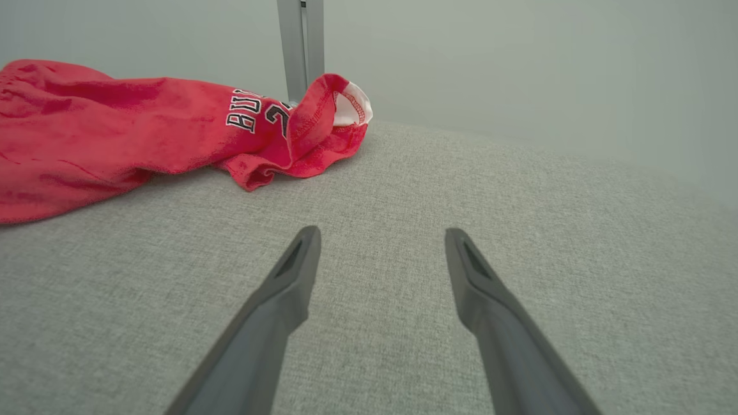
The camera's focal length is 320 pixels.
Question: depth of point column 590, row 375
Answer in m.
Answer: 0.140 m

Question: Camera distance of point column 330, row 345 (m)?
Answer: 0.139 m

Question: Which one's further back, point column 372, row 270 or point column 487, row 299?
Answer: point column 372, row 270

Question: Quick check: how far is point column 372, row 270 from point column 330, row 345 (m)?
Answer: 0.046 m

Question: camera to point column 377, row 105 distance pls
Answer in m.
Answer: 0.609 m

Question: I want to know how far point column 301, row 67 is from the camera. Answer in m.
Answer: 0.594 m

Question: Can you tell how far point column 99, row 37 is from the camera (m)?
Answer: 0.612 m

